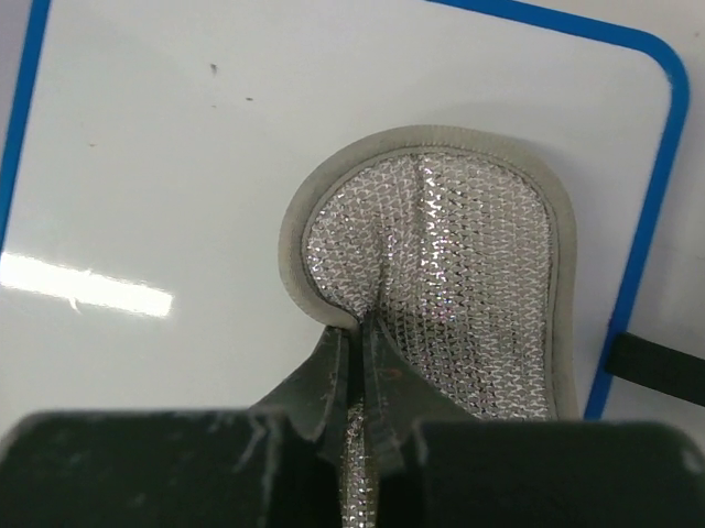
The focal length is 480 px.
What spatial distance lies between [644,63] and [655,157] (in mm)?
36

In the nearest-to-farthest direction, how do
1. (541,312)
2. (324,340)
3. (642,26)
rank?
(324,340) → (541,312) → (642,26)

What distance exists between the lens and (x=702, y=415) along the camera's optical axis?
0.139 meters

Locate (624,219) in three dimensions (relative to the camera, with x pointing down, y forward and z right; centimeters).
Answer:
(-1.6, 16.7, 9.7)

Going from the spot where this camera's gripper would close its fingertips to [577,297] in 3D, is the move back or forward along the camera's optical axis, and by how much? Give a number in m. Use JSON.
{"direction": "forward", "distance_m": 0.026}

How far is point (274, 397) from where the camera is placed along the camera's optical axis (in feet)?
0.277

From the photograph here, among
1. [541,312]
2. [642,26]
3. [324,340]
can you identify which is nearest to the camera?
[324,340]

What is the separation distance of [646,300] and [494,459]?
0.506 feet

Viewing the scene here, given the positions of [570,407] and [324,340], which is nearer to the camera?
[324,340]

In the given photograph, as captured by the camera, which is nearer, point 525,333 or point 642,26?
point 525,333

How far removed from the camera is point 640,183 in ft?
0.536

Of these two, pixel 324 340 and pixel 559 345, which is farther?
pixel 559 345

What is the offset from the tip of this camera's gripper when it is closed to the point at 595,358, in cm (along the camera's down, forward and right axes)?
(1.5, 1.8, 8.5)

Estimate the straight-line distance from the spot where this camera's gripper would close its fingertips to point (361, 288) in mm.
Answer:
13

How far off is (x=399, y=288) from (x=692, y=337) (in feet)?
0.304

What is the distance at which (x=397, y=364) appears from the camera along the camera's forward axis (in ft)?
0.331

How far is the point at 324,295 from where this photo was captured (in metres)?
0.143

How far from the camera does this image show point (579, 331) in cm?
17.3

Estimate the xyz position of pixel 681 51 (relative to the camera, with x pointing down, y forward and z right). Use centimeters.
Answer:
(-7.3, 15.9, 11.3)

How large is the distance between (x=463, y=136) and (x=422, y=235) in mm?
31

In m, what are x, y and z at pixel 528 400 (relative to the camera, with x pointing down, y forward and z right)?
(0.042, 0.145, 0.054)

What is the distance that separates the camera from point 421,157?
141 mm

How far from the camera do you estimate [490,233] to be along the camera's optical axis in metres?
0.142

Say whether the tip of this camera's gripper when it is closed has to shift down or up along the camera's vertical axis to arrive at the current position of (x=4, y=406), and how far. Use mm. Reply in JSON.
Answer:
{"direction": "down", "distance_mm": 36}

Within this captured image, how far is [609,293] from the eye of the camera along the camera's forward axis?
16.7 cm

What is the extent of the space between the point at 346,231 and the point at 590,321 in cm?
9.8

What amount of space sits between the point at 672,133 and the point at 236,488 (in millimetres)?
181
